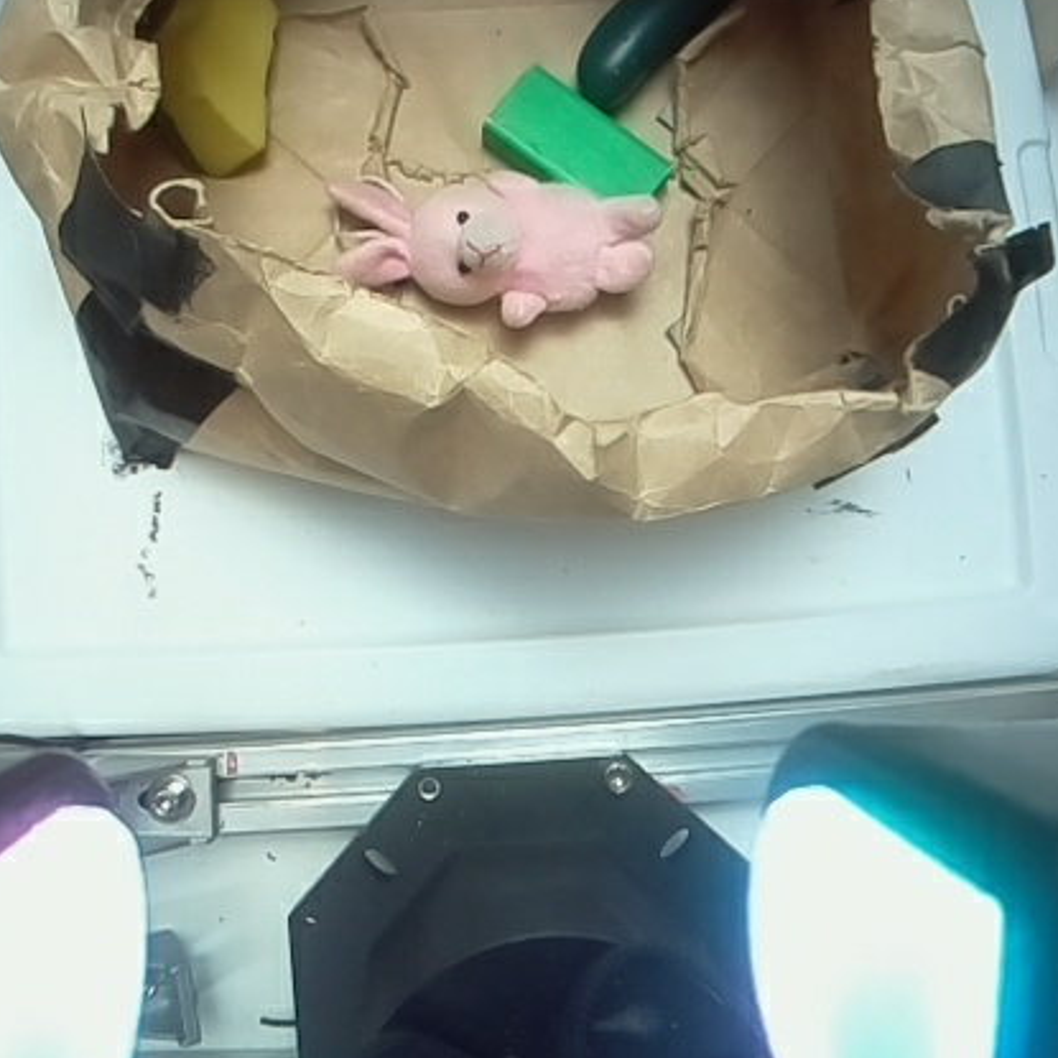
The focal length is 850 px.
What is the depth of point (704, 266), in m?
0.285
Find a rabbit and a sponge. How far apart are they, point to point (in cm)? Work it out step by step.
Rabbit: pixel (495, 238), depth ≈ 26.4 cm
Sponge: pixel (572, 131), depth ≈ 28.1 cm
Offset across the image ≈ 5.1 cm
Depth offset = 28.1 - 26.4 = 1.7 cm
Straight-line distance = sqrt(offset across the image^2 + depth offset^2) = sqrt(5.1^2 + 1.7^2) = 5.4 cm
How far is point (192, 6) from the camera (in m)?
0.267
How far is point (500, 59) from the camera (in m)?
0.297
